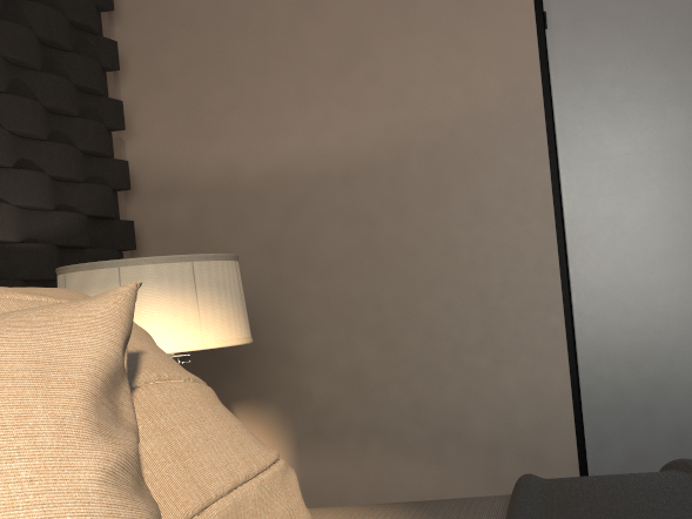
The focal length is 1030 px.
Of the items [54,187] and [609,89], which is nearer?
[54,187]

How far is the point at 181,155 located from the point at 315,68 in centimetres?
56

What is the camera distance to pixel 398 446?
3.53m

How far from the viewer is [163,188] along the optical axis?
12.3ft

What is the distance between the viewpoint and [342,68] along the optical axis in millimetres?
3601

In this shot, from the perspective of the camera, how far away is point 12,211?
113 inches

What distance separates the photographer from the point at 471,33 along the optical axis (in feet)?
11.5

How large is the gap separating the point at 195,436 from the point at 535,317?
2440 millimetres

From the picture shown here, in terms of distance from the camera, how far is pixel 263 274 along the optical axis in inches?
144

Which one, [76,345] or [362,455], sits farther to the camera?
[362,455]

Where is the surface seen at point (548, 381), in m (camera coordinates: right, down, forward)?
(0.67, 0.41, 3.42)

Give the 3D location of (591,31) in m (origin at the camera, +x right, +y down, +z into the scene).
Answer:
(0.83, -0.78, 3.46)

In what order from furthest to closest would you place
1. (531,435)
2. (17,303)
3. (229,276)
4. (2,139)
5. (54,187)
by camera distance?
(531,435), (54,187), (2,139), (229,276), (17,303)

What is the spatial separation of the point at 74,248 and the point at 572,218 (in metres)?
1.58

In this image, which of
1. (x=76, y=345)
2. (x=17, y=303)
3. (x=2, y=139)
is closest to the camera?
(x=76, y=345)

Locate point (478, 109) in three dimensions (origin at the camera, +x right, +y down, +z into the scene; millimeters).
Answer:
(449, -509, 3490)

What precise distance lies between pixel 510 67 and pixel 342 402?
1276 millimetres

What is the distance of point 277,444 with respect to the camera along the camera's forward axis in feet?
11.9

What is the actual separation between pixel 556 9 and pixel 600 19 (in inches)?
6.2

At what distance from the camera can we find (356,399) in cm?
357

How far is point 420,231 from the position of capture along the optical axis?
3.53 m

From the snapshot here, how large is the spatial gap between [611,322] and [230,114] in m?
1.49

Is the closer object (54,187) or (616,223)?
(54,187)
